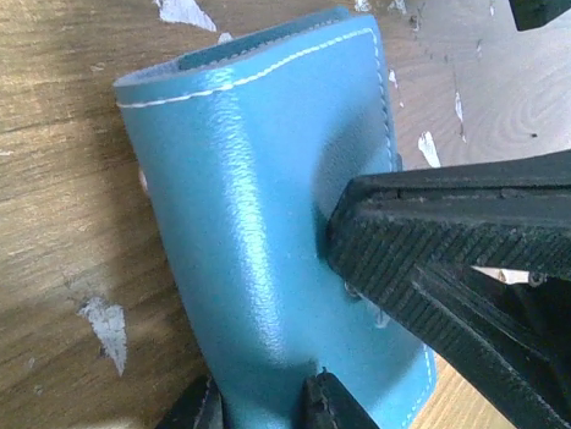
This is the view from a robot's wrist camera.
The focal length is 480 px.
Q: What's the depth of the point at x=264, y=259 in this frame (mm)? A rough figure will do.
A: 77 mm
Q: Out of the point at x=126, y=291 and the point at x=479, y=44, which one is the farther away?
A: The point at x=479, y=44
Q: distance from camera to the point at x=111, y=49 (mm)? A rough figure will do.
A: 77 mm
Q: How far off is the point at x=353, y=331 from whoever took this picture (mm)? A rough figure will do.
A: 104 mm
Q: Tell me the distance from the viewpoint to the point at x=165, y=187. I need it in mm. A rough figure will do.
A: 69 mm
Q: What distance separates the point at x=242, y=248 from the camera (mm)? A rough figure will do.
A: 74 mm
